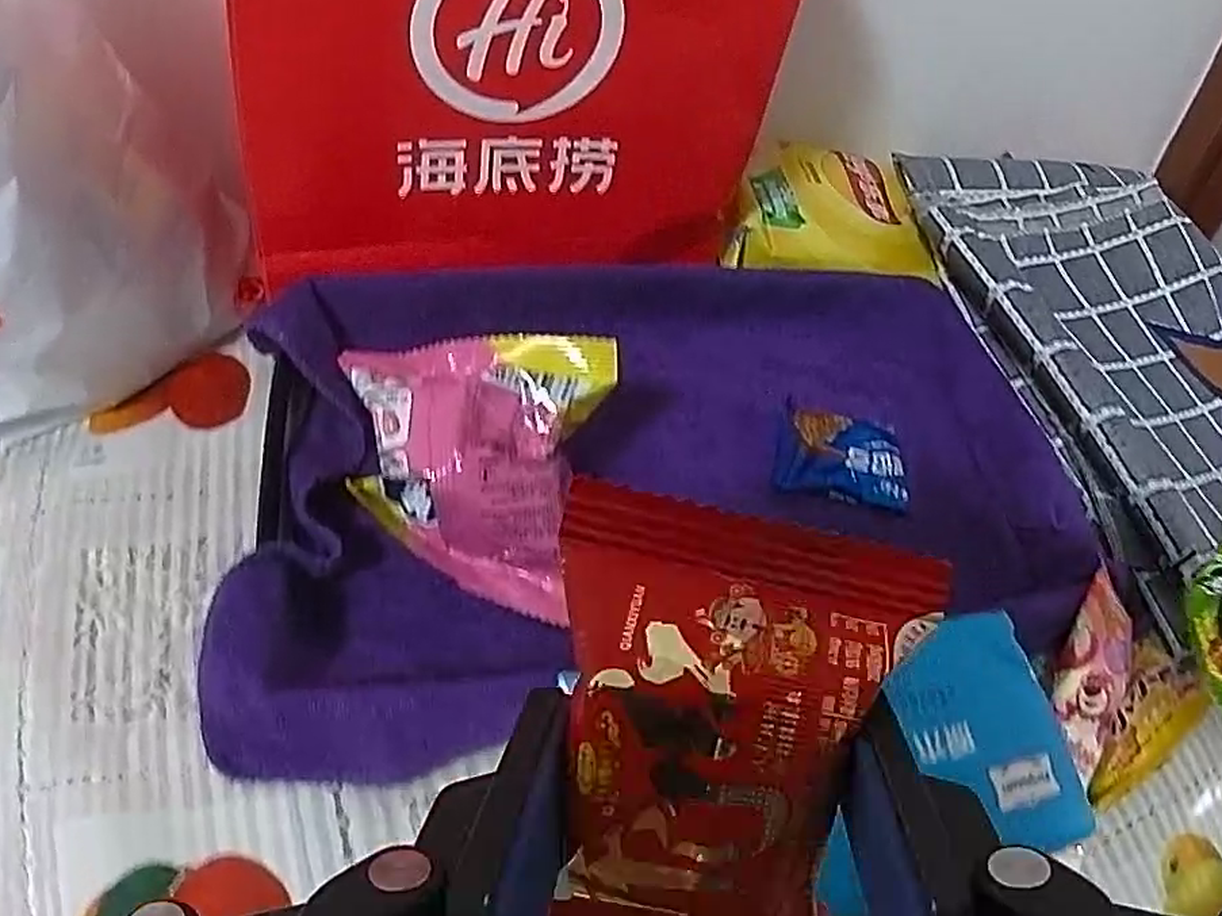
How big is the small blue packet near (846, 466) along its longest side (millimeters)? 58 millimeters
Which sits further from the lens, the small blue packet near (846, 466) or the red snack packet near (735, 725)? The small blue packet
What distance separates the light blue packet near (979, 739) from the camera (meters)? 0.236 meters
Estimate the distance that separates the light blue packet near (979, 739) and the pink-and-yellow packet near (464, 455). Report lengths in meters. 0.186 meters
